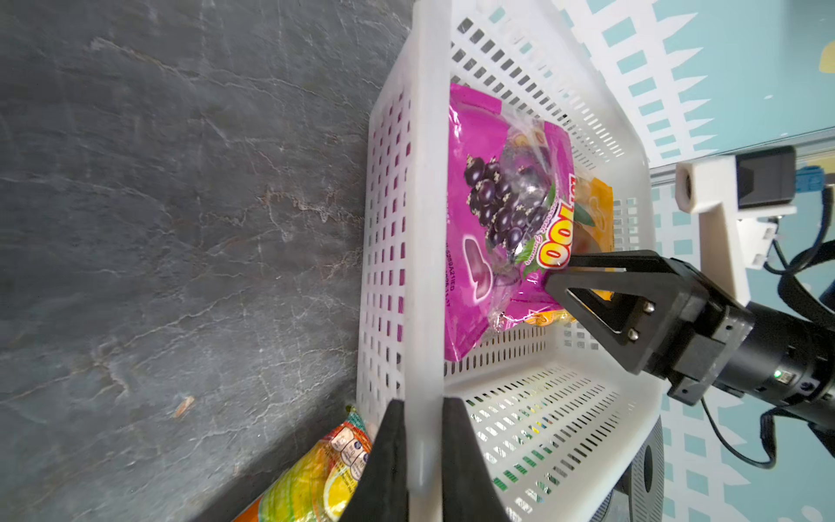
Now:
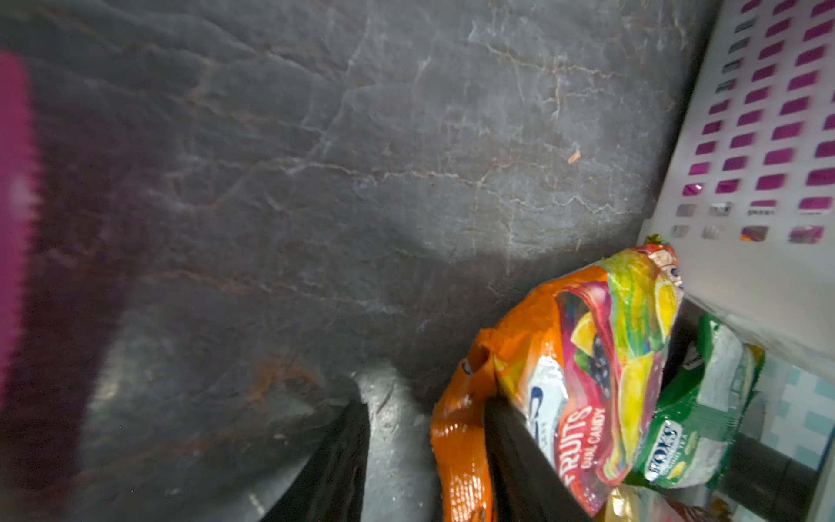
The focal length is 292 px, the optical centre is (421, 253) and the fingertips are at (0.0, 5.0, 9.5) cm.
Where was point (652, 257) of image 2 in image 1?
[334, 442]
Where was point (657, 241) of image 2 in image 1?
[348, 416]
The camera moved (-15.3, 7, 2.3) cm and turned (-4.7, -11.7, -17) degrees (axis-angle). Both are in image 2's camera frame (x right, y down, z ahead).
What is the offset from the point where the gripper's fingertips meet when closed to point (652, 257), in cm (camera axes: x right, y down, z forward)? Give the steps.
In image 1: (334, 442)
Lens distortion: small
Without the rotation = (334, 442) rotated by (4.7, 11.7, 17) degrees = (355, 379)
Disparity in x = 355 − 652 = -297 px
Pixels from centre = 355 − 421 = -66 px
Depth = (focal length × move right − pixels from centre × move ahead) / disparity = (292 × (-15.3) − (-66) × 2.3) / (-297) = (-4467.6 − (-151.8)) / (-297) = -4315.8 / (-297) = 14.5 cm
Right of the camera = (x − centre x) × depth / focal length = (652 − 421) × 14.5 / 292 = 11.5 cm
Down from the camera = (y − centre y) × depth / focal length = (257 − 253) × 14.5 / 292 = 0.2 cm
Offset = (right, down, depth) − fingertips = (11.5, 0.2, 14.5) − (0.0, 5.0, 9.5) = (11.5, -4.8, 5.0) cm
Between the fingers? no
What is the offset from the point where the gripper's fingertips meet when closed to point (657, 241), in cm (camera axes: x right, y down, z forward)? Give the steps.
In image 1: (348, 416)
Lens distortion: small
Without the rotation = (348, 416) rotated by (4.7, 11.7, 17) degrees = (373, 363)
Disparity in x = 373 − 657 = -284 px
Pixels from centre = 373 − 421 = -48 px
Depth = (focal length × move right − pixels from centre × move ahead) / disparity = (292 × (-15.3) − (-48) × 2.3) / (-284) = (-4467.6 − (-110.4)) / (-284) = -4357.2 / (-284) = 15.3 cm
Right of the camera = (x − centre x) × depth / focal length = (657 − 421) × 15.3 / 292 = 12.4 cm
Down from the camera = (y − centre y) × depth / focal length = (241 − 253) × 15.3 / 292 = -0.6 cm
Offset = (right, down, depth) − fingertips = (12.4, -0.6, 15.3) − (0.0, 5.0, 9.5) = (12.4, -5.6, 5.8) cm
Between the fingers? no
